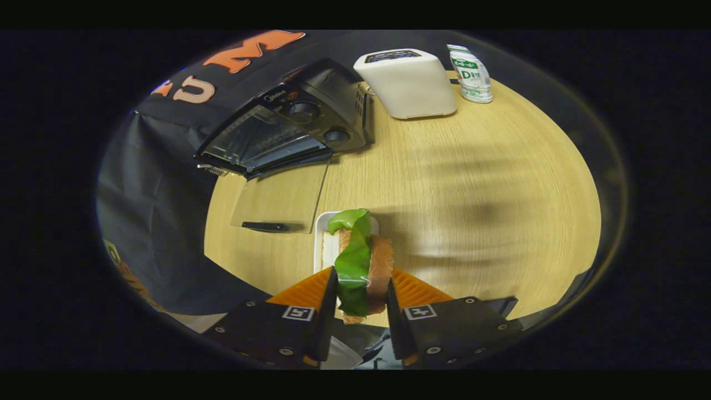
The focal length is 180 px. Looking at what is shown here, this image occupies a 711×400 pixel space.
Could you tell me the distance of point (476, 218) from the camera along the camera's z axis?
19.5cm

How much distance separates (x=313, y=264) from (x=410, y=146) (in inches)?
10.54

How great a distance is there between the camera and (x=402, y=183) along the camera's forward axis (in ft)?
0.812

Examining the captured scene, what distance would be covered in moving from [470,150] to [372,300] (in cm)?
24.5

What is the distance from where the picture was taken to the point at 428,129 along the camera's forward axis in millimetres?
248

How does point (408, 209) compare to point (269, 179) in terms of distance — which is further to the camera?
point (269, 179)

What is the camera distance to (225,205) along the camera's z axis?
0.535 metres

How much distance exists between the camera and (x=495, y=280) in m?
0.165

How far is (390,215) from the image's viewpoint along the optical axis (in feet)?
0.806

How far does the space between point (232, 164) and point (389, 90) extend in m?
0.408

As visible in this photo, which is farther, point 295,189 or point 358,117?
point 295,189

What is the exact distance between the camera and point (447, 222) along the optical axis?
0.694 ft

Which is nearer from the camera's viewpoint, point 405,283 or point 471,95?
point 405,283

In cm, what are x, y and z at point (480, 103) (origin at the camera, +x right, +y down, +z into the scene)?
(21.0, -20.7, 21.0)

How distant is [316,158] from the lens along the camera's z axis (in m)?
0.305

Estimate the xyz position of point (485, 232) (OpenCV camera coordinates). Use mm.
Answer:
(157, 36, 186)

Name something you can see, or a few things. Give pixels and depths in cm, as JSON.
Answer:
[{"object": "sandwich", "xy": [364, 261], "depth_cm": 12.3}]

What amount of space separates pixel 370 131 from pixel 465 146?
6.46 inches
